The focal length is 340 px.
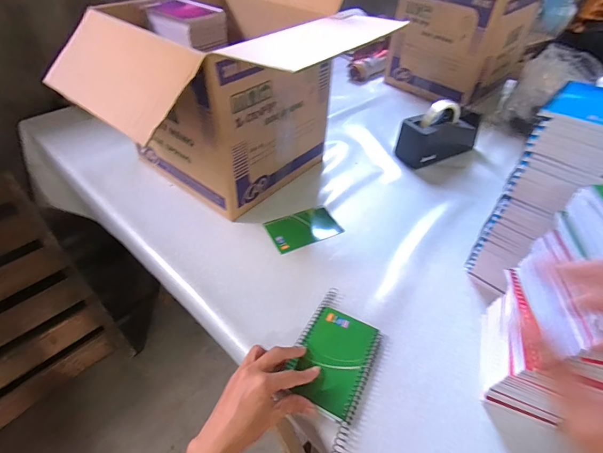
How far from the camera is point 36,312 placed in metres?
1.029

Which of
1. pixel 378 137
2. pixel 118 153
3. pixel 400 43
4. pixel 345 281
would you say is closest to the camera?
pixel 345 281

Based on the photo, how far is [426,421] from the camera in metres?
0.404

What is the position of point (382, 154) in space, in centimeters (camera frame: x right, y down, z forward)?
(18.8, -16.8, 79.4)

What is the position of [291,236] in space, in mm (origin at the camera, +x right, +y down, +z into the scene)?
(-19, 18, 609)

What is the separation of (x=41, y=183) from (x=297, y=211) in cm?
71.5

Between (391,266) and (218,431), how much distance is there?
34.5 centimetres

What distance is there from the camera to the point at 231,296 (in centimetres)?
51.9

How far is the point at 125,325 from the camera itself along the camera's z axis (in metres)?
1.294

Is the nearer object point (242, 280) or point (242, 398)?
point (242, 398)

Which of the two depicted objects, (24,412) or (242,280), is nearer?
(242,280)

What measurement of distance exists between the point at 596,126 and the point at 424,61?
2.286 feet

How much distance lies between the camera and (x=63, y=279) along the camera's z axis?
3.462ft

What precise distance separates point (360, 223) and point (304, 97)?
0.817 feet

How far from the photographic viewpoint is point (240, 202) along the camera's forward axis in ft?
2.014

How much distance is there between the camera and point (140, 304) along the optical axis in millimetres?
1318

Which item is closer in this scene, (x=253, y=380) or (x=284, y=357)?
(x=253, y=380)

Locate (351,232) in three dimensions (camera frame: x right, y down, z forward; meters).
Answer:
(0.091, 0.010, 0.621)

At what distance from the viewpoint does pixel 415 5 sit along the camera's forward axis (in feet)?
2.931

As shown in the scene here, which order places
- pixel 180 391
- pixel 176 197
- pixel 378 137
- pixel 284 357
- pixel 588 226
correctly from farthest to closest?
pixel 180 391, pixel 378 137, pixel 176 197, pixel 284 357, pixel 588 226

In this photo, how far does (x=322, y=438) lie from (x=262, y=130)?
1.452 ft

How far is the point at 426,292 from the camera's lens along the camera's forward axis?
531mm

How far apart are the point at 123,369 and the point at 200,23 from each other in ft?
3.662
